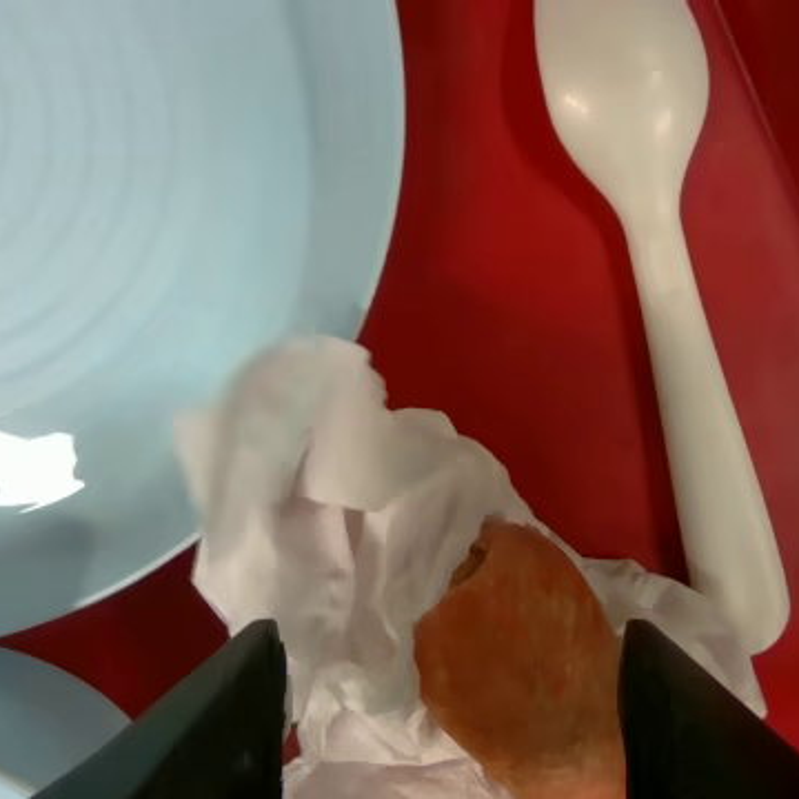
Question: Would a right-to-left scan of this photo reach the white spoon located at (x=618, y=45) before the white tissue located at (x=347, y=491)?
Answer: Yes.

Question: Which is nearer to bumping into the bottom border of the picture: the white tissue located at (x=347, y=491) or the white spoon located at (x=618, y=45)?
Answer: The white tissue.

Question: If the camera pans left, will the white spoon located at (x=618, y=45) drift toward the middle of the frame?
Answer: No.

